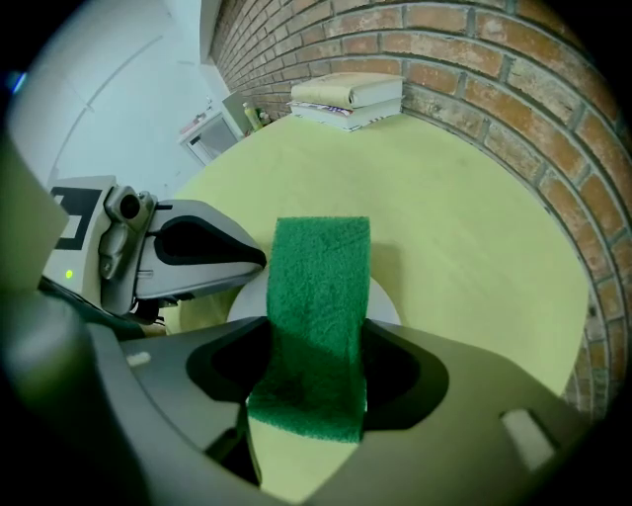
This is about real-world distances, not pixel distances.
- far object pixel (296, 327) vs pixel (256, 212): Pixel (256, 212).
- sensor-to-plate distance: 10.2 centimetres.
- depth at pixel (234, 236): 11.8 centimetres.
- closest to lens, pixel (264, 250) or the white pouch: No white pouch visible.
